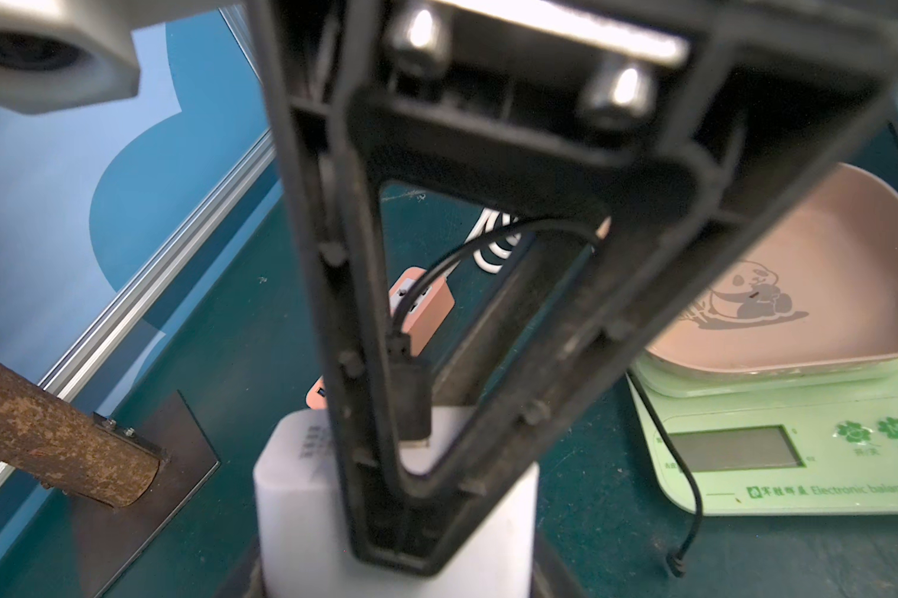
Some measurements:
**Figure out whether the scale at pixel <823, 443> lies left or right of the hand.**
Right.

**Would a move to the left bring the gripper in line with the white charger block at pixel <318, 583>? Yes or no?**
Yes.

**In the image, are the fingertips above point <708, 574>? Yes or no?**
Yes.

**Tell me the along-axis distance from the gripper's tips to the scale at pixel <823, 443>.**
~8.1 cm.

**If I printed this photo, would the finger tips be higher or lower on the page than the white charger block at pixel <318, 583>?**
Higher.

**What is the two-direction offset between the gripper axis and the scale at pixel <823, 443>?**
21.1 cm to the right, 6.1 cm down.

